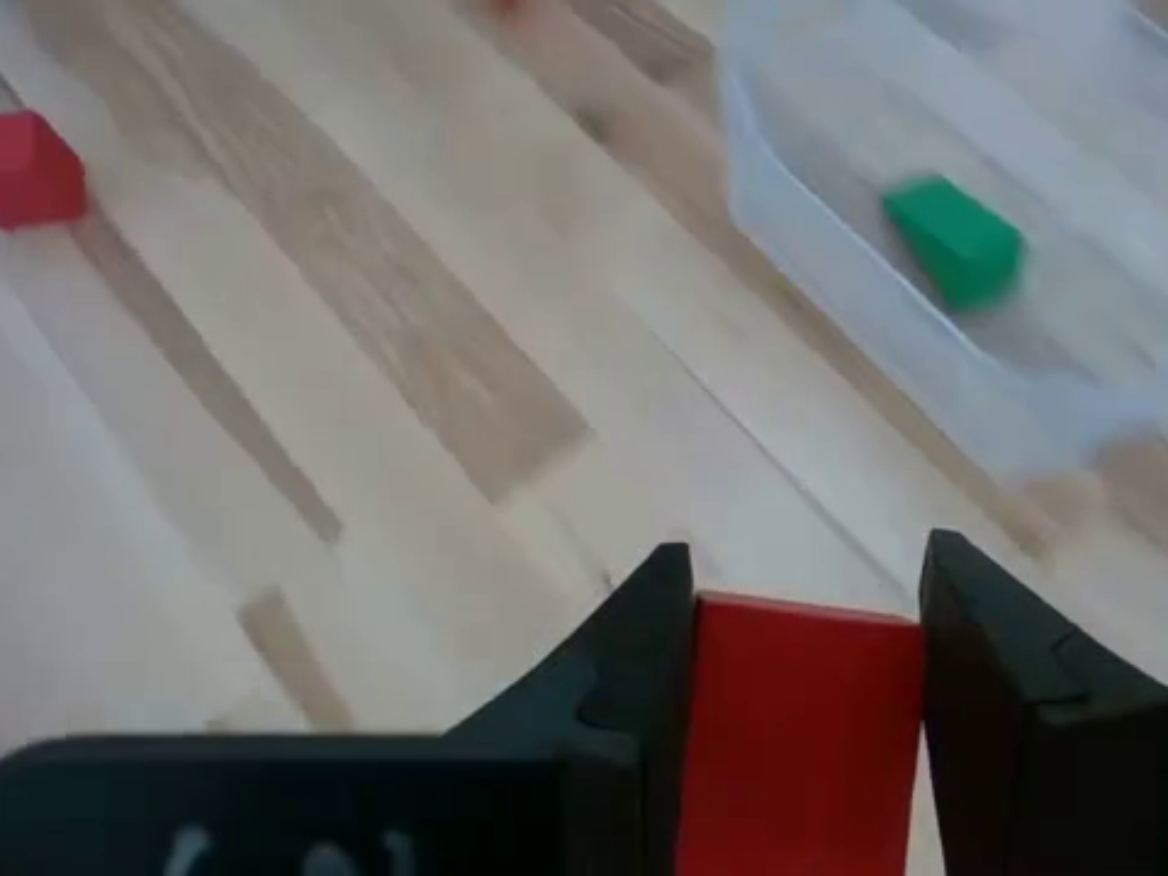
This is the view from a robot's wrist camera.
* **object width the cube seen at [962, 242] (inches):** 1.4
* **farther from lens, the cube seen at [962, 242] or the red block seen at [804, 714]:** cube
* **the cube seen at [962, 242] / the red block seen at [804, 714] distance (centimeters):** 25.8
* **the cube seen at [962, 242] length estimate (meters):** 0.061
